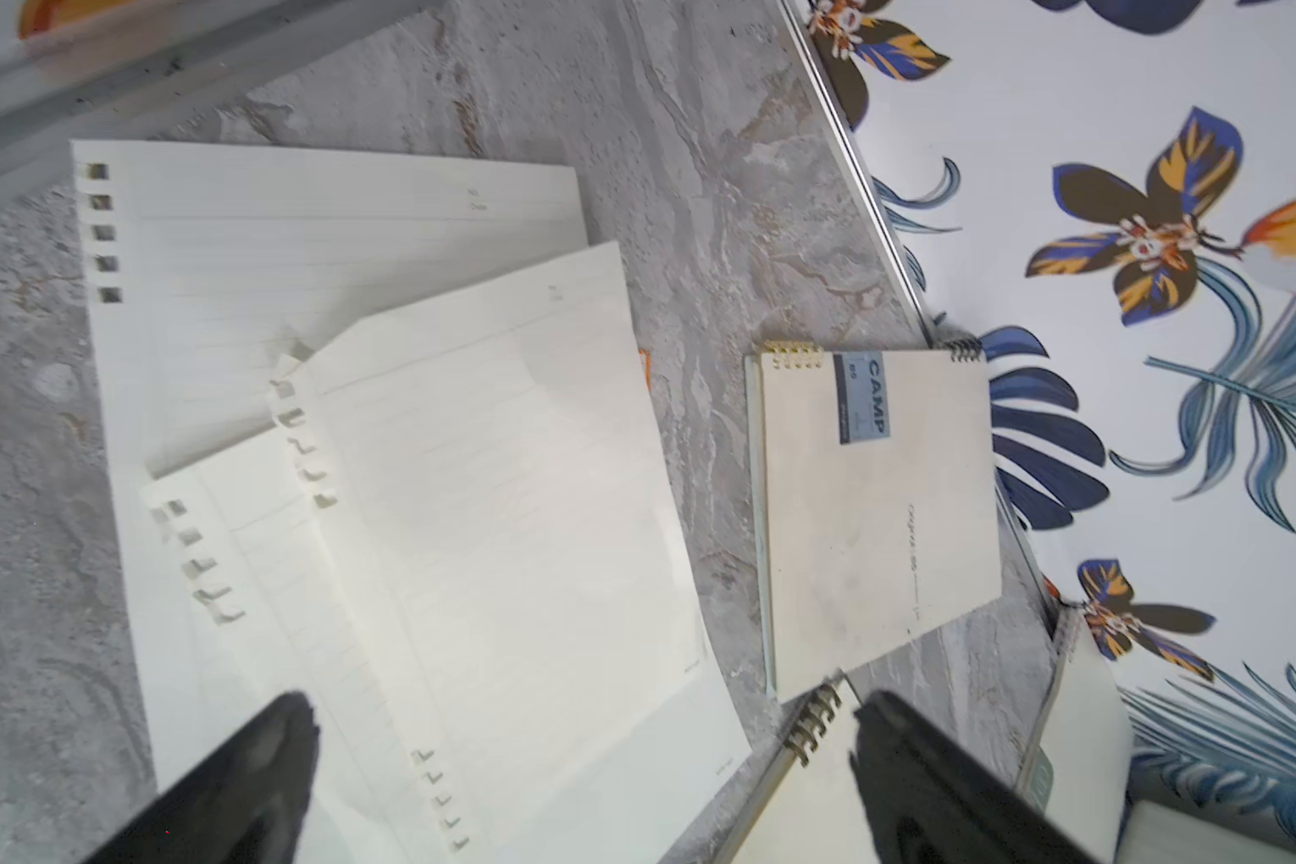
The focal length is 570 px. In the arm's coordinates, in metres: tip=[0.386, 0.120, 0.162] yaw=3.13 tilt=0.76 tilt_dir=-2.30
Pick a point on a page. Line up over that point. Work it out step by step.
Page: pixel (504, 528)
Where the gripper would land: (390, 574)
Gap right in the picture ≈ 0.046 m
Gap up in the picture ≈ 0.014 m
Picture right, in the arm's axes = (cos(yaw), sin(yaw)) = (cos(3.13), sin(3.13)) = (-1.000, 0.012)
Picture up, in the arm's axes = (-sin(yaw), cos(yaw)) = (-0.012, -1.000)
Move = gap right * picture right + gap up * picture up = 0.046 * (-1.000, 0.012) + 0.014 * (-0.012, -1.000) = (-0.046, -0.013) m
Goal = tip + move = (0.386, 0.120) + (-0.046, -0.013) = (0.340, 0.107) m
Distance to move = sqrt((-0.046)^2 + (-0.013)^2) = 0.048 m
Lined up before moving (within 0.02 m)? 0.048 >= 0.02, so no
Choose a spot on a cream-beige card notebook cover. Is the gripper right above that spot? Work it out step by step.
Cream-beige card notebook cover: pixel (871, 434)
Where the gripper would land: (390, 574)
Gap right in the picture ≈ 0.307 m
Gap up in the picture ≈ 0.054 m
Picture right, in the arm's axes = (cos(yaw), sin(yaw)) = (cos(3.13), sin(3.13)) = (-1.000, 0.012)
Picture up, in the arm's axes = (-sin(yaw), cos(yaw)) = (-0.012, -1.000)
Move = gap right * picture right + gap up * picture up = 0.307 * (-1.000, 0.012) + 0.054 * (-0.012, -1.000) = (-0.308, -0.050) m
Goal = tip + move = (0.386, 0.120) + (-0.308, -0.050) = (0.078, 0.070) m
Distance to move = sqrt((-0.308)^2 + (-0.050)^2) = 0.312 m
Lined up (within 0.02 m)? 0.312 >= 0.02, so no
